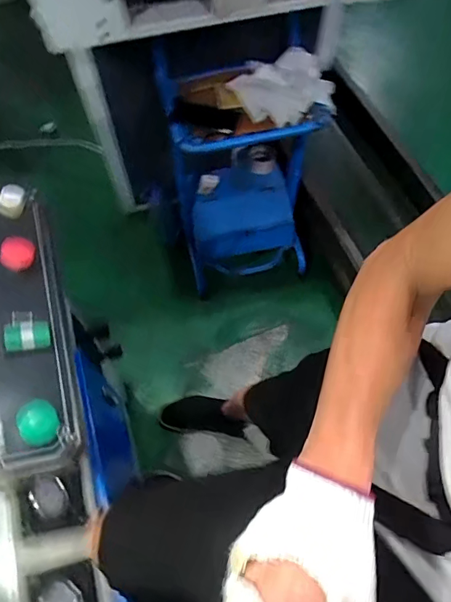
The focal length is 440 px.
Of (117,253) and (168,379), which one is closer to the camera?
(168,379)

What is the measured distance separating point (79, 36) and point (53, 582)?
86.8 cm

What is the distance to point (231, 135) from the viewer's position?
1.017 meters

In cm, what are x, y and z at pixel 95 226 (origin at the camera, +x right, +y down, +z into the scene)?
(-59.9, -34.4, 199.9)

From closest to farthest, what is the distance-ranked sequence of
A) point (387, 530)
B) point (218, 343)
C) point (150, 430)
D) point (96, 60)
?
1. point (387, 530)
2. point (96, 60)
3. point (150, 430)
4. point (218, 343)

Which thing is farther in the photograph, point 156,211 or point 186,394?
point 156,211

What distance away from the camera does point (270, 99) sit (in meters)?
1.067

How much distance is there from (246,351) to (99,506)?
82.9 cm

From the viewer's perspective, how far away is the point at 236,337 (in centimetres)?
145.8

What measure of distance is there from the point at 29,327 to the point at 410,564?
1.600 feet

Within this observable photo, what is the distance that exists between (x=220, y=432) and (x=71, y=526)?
0.724 meters

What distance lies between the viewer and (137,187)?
5.157ft

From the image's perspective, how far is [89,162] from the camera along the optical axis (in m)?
1.960

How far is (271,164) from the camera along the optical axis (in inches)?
58.46

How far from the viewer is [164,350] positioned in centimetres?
138.0

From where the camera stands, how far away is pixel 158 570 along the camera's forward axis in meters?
0.481

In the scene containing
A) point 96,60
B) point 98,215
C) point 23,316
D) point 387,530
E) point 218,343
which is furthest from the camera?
point 98,215

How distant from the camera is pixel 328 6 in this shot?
3.045 feet

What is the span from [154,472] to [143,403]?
324 millimetres

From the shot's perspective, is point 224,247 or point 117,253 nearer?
point 224,247

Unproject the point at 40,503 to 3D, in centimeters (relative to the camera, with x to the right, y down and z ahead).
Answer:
(-25.1, 27.5, 59.2)

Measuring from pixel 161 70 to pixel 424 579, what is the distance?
1.139m

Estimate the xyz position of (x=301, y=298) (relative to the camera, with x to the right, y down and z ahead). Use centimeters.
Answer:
(26.9, -1.0, 153.8)
